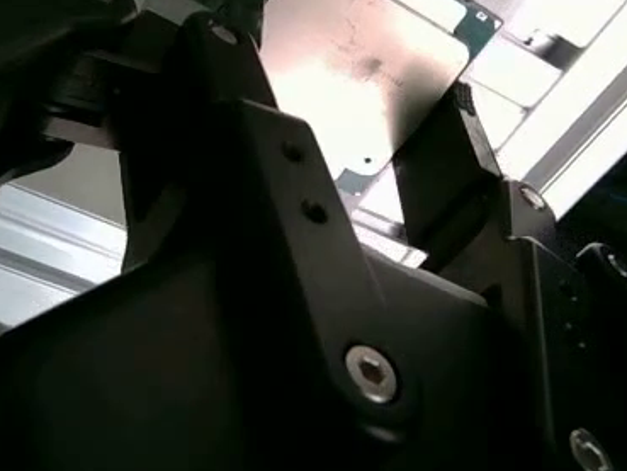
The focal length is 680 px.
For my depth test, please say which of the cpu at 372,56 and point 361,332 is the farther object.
It would be the cpu at 372,56.
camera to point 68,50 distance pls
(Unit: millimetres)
It's roughly 98 mm from the lens.
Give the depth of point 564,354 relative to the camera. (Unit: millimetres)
Roughly 91 mm.
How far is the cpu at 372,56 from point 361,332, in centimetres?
Close to 8 cm.
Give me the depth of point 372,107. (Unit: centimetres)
15 cm.
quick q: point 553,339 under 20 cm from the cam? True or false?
True
